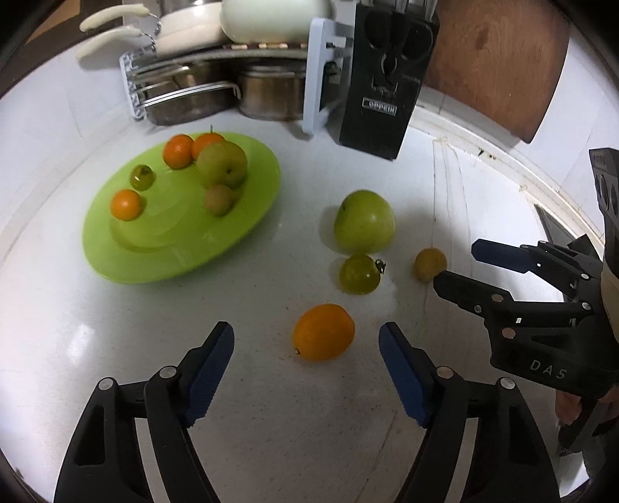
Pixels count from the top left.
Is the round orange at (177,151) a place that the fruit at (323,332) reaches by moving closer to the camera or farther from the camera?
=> farther
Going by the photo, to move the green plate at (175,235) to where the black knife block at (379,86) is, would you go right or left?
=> right
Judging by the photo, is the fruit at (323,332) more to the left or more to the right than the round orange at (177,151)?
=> right
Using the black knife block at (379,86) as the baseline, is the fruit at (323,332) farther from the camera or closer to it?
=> closer
